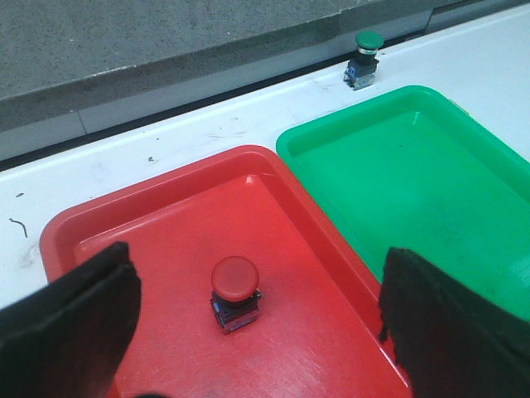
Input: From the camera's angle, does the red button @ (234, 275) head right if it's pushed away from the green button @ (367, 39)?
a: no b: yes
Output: a
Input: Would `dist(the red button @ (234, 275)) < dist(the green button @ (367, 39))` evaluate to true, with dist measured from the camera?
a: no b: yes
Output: b
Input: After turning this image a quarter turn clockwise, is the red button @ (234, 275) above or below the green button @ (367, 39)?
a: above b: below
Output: a
